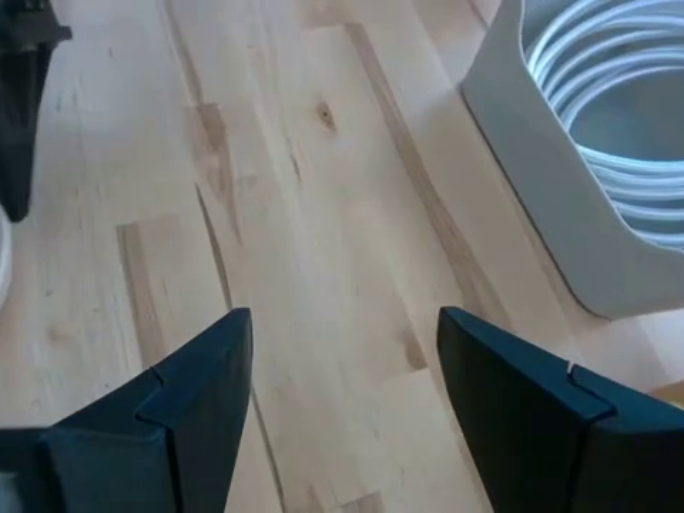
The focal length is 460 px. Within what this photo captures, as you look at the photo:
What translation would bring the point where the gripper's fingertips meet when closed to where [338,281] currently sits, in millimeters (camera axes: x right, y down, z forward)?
(-6, -6, 130)

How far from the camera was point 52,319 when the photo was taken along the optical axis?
7.92 inches

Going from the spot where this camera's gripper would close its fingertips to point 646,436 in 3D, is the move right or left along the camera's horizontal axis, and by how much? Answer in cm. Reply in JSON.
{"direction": "right", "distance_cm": 3.3}

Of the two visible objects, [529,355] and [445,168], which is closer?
[529,355]

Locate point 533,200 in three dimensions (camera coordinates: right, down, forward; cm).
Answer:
(10.8, -3.2, 27.0)

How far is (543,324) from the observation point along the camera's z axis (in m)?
0.257

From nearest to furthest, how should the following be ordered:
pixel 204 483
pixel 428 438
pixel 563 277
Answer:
pixel 204 483 < pixel 428 438 < pixel 563 277

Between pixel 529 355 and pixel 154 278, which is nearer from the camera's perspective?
pixel 529 355

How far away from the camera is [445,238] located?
263 millimetres

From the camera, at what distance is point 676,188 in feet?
0.738

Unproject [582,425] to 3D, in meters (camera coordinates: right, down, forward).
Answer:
(0.033, 0.023, 0.066)

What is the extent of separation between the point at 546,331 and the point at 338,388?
0.392 feet

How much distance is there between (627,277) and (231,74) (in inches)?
9.35

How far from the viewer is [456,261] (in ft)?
0.853

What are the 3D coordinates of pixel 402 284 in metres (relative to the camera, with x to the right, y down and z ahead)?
(0.032, 0.015, 0.248)

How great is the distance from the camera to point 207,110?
0.259 m

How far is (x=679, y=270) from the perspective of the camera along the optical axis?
0.669 feet

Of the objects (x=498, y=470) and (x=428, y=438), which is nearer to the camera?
(x=498, y=470)

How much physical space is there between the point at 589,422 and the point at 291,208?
0.200 m

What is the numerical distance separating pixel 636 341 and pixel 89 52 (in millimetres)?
349

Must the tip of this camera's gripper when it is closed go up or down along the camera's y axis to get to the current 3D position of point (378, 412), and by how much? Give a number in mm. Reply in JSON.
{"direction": "down", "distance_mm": 55}

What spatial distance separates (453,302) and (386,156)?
0.306ft

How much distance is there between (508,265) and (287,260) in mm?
124

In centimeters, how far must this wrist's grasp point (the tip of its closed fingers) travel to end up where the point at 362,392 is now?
12.2

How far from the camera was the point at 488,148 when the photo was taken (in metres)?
0.293

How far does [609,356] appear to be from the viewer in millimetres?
259

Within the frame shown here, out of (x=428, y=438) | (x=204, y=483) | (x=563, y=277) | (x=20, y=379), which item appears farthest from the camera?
(x=563, y=277)
